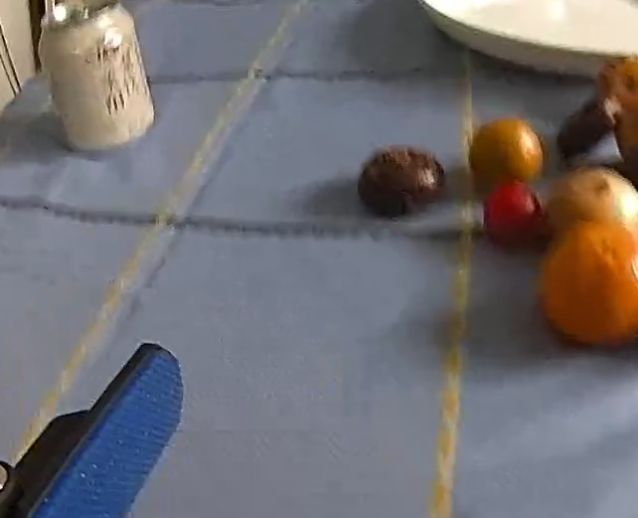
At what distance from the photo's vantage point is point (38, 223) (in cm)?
33.3

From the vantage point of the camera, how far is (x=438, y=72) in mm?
408

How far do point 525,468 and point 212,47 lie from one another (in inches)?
16.45

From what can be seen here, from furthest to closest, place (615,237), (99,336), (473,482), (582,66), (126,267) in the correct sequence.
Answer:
1. (582,66)
2. (126,267)
3. (99,336)
4. (615,237)
5. (473,482)

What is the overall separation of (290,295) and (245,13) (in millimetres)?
368

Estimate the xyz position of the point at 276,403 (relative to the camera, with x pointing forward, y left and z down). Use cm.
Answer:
(22.5, 1.7, 5.4)

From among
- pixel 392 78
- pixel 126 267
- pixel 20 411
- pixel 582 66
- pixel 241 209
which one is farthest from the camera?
pixel 392 78

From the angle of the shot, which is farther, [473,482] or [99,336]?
[99,336]

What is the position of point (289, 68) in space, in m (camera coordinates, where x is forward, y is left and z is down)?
(0.437, 0.024, -0.139)

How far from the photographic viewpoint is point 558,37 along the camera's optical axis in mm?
423

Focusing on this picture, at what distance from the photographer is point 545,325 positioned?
9.23 inches

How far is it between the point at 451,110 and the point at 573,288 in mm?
189

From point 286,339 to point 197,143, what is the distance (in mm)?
176

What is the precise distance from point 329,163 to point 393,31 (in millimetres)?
187

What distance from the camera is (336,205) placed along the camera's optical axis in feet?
1.025

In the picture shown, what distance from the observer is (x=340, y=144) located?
355 millimetres

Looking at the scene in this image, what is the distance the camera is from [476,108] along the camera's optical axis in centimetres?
36.7

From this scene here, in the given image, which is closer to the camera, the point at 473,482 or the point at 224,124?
the point at 473,482

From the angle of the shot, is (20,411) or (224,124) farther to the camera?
(224,124)

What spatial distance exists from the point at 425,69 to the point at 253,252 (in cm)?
20.5

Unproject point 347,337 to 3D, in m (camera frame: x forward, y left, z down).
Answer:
(0.246, -0.011, 0.032)

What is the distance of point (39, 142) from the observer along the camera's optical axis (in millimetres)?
400

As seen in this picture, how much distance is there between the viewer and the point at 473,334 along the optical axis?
0.238m
